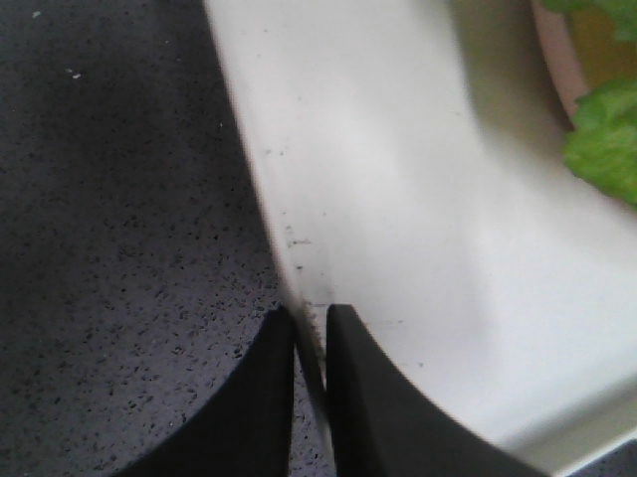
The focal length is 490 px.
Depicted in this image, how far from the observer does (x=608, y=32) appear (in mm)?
115

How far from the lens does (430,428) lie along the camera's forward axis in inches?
2.73

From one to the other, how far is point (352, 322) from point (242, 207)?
0.14m

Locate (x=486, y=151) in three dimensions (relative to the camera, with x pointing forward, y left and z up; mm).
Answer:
(154, -56, 21)

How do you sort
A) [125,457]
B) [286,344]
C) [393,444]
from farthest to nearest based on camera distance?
1. [125,457]
2. [286,344]
3. [393,444]

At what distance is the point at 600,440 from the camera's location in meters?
0.16

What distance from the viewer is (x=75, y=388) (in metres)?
0.20

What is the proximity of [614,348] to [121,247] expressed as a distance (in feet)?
0.64

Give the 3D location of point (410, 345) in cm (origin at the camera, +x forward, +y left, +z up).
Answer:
(14.3, -3.0, -3.7)

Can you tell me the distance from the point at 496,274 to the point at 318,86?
79 mm

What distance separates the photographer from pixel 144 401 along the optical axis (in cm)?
20.8

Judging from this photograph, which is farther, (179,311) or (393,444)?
(179,311)

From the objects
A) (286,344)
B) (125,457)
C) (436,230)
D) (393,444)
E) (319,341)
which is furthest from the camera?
(125,457)

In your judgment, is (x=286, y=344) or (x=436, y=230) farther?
(x=436, y=230)

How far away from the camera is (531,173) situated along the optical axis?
15.8 centimetres

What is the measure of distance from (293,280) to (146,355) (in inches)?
4.15

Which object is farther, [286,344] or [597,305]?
[597,305]

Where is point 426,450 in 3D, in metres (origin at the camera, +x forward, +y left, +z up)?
(0.063, -0.015, -0.030)

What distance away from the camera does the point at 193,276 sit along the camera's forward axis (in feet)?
0.74

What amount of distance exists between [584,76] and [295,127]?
0.250 ft

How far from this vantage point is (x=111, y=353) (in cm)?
20.9

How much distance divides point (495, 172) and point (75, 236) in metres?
0.17

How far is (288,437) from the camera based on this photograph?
0.07m
